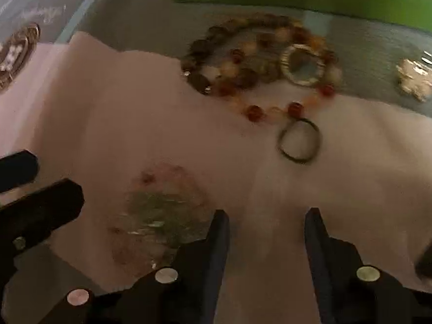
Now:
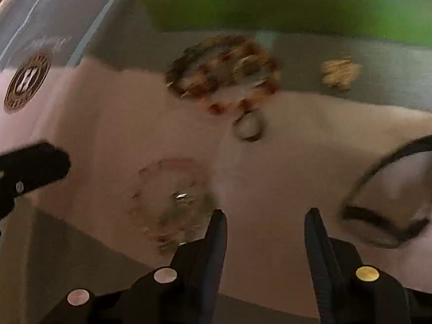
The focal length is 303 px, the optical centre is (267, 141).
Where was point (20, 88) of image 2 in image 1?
[3, 68]
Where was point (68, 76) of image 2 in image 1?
[58, 55]
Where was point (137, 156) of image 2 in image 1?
[141, 170]
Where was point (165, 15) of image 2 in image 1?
out of view
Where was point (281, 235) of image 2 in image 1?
hidden
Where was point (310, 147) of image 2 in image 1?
[380, 175]
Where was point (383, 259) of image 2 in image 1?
out of view
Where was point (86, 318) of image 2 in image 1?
on the gripper
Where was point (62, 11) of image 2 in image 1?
out of view
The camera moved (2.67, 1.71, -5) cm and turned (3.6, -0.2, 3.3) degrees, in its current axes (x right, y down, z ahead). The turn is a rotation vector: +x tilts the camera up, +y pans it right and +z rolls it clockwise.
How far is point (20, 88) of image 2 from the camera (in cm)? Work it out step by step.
Same point in image 1: (3, 68)
Lens distortion: too large to triangulate
Depth by eye ≈ 25.5 cm
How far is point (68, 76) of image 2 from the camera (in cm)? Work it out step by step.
Same point in image 1: (58, 55)
Lens distortion: too large to triangulate
Depth by eye ≈ 24.3 cm
